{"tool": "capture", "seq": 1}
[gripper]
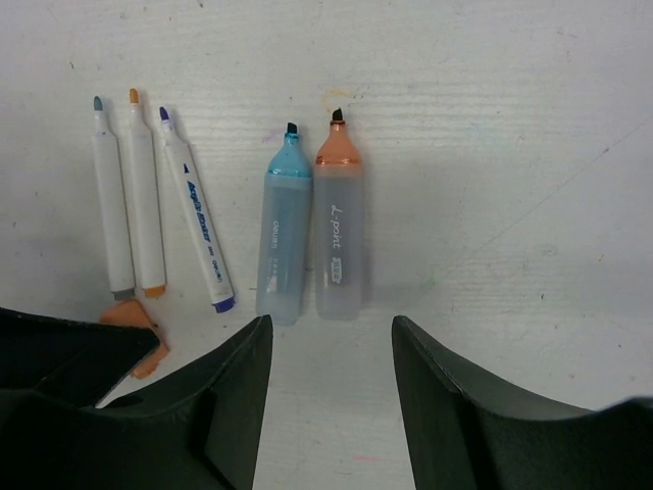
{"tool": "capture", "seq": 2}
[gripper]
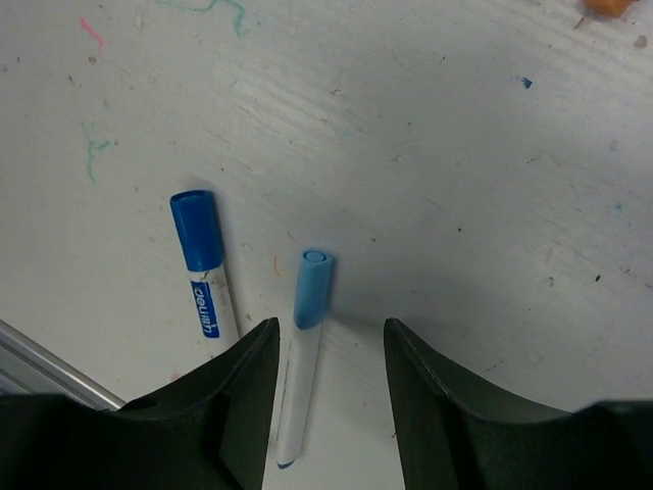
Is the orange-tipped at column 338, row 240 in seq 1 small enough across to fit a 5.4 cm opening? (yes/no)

yes

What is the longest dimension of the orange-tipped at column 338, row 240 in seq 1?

approximately 10.4 cm

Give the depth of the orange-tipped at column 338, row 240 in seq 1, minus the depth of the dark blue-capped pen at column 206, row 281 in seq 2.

3.1 cm

